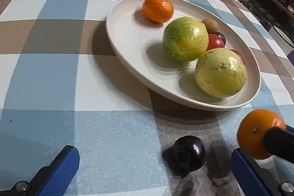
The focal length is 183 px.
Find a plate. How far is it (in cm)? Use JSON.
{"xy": [127, 36], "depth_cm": 23.1}
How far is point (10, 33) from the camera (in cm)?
18.0
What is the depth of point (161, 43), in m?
0.246
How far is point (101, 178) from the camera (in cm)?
13.0
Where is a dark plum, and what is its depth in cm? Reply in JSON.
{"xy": [188, 152], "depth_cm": 14.4}
